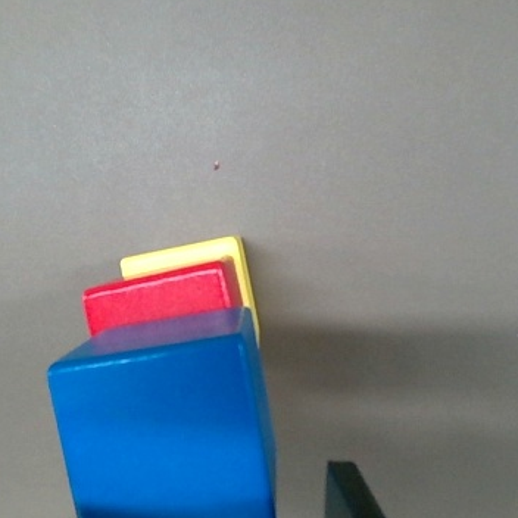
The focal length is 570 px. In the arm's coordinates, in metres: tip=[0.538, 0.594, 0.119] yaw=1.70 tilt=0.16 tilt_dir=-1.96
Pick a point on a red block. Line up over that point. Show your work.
Red block: pixel (203, 287)
Spot straight below the gripper: (164, 475)
Offset right in the image ≈ 0.009 m
Offset up in the image ≈ 0.053 m
Image right, in the arm's axes = (cos(yaw), sin(yaw)) = (cos(1.70), sin(1.70)) = (-0.129, 0.992)
Image up, in the arm's axes = (-sin(yaw), cos(yaw)) = (-0.992, -0.129)
Move = offset right · image right + offset up · image up = 0.009 · (-0.129, 0.992) + 0.053 · (-0.992, -0.129) = (-0.054, 0.002) m
Target = tip + move = (0.538, 0.594) + (-0.054, 0.002) = (0.484, 0.596) m
Distance to move = √((-0.054)² + 0.002²) = 0.054 m
Lined up already (within 0.02 m)? 0.054 ≥ 0.02, so no
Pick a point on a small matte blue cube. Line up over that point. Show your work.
Small matte blue cube: pixel (161, 399)
Spot straight below the gripper: (164, 475)
Offset right in the image ≈ 0.005 m
Offset up in the image ≈ 0.030 m
Image right, in the arm's axes = (cos(yaw), sin(yaw)) = (cos(1.70), sin(1.70)) = (-0.129, 0.992)
Image up, in the arm's axes = (-sin(yaw), cos(yaw)) = (-0.992, -0.129)
Move = offset right · image right + offset up · image up = 0.005 · (-0.129, 0.992) + 0.030 · (-0.992, -0.129) = (-0.030, 0.001) m
Target = tip + move = (0.538, 0.594) + (-0.030, 0.001) = (0.508, 0.595) m
Distance to move = √((-0.030)² + 0.001²) = 0.030 m
Lined up already (within 0.02 m)? 0.030 ≥ 0.02, so no
